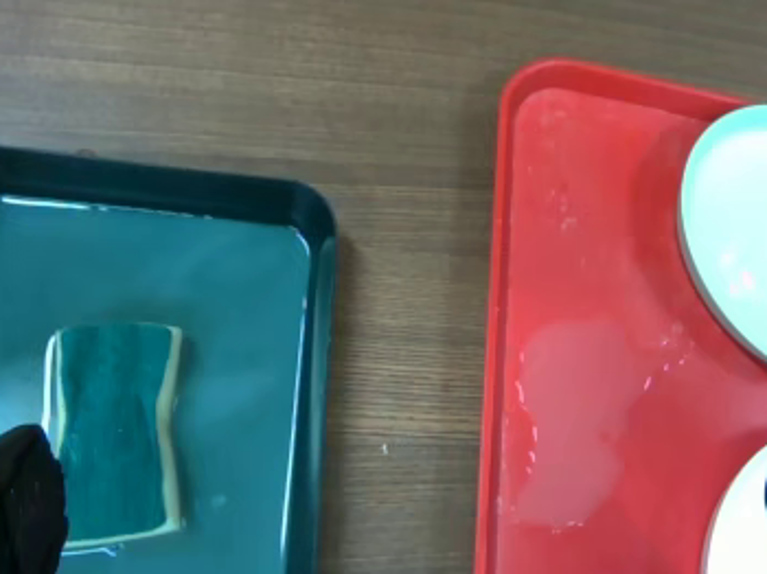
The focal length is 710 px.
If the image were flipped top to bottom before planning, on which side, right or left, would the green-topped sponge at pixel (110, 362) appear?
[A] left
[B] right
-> A
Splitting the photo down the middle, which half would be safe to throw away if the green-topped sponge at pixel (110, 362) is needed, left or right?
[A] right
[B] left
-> A
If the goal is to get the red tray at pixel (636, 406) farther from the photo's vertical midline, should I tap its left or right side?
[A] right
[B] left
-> B
